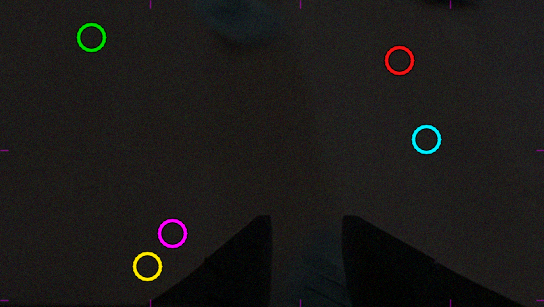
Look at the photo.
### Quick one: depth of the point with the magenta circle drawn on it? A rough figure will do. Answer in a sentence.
Measured from the camera, the point with the magenta circle drawn on it is 13 cm away.

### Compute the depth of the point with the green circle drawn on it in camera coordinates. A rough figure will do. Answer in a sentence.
The scene depth at the point with the green circle drawn on it is 18 cm.

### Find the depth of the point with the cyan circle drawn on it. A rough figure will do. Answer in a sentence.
Measured from the camera, the point with the cyan circle drawn on it is 17 cm away.

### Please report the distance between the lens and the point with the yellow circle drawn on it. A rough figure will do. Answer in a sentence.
Measured from the camera, the point with the yellow circle drawn on it is 13 cm away.

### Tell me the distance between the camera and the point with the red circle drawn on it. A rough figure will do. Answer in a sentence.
The point with the red circle drawn on it has a depth from the camera of 20 cm.

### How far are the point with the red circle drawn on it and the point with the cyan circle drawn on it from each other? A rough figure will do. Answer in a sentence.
The 3D distance between the point with the red circle drawn on it and the point with the cyan circle drawn on it comes to 5 cm.

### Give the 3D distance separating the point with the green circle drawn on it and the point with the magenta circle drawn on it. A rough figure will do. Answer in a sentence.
The Euclidean distance from the point with the green circle drawn on it to the point with the magenta circle drawn on it measures 11 cm.

